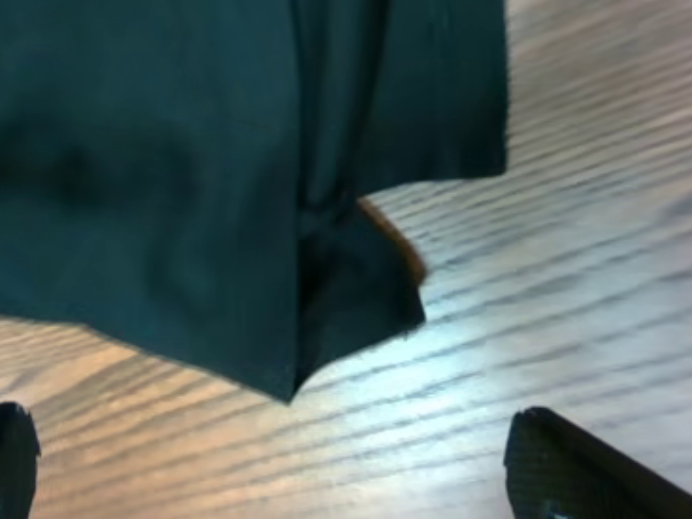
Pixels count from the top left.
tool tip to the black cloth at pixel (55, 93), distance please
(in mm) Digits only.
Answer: 129
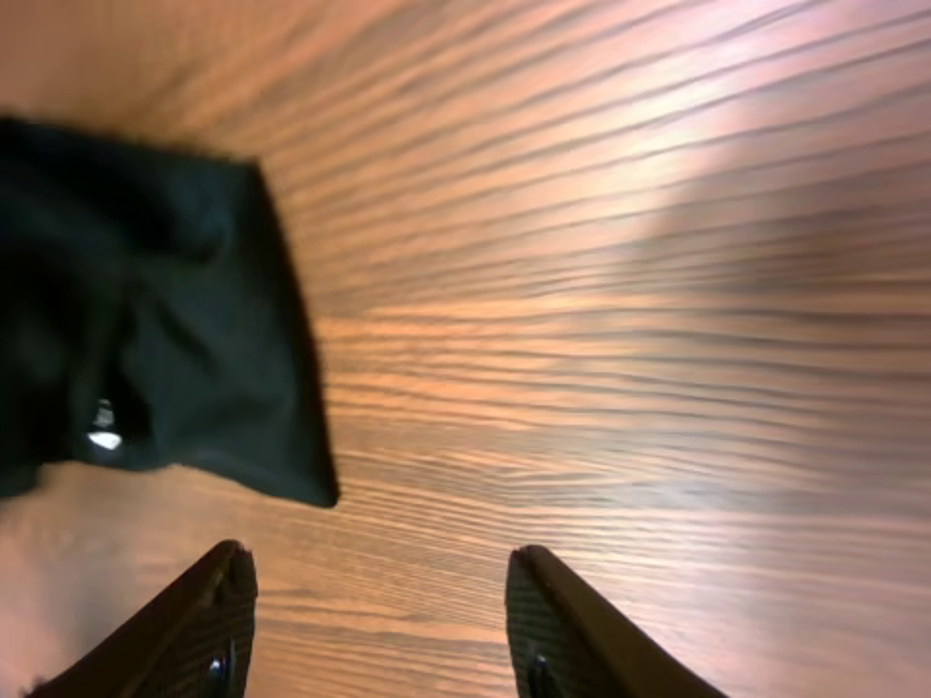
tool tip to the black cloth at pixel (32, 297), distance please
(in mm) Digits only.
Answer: 298
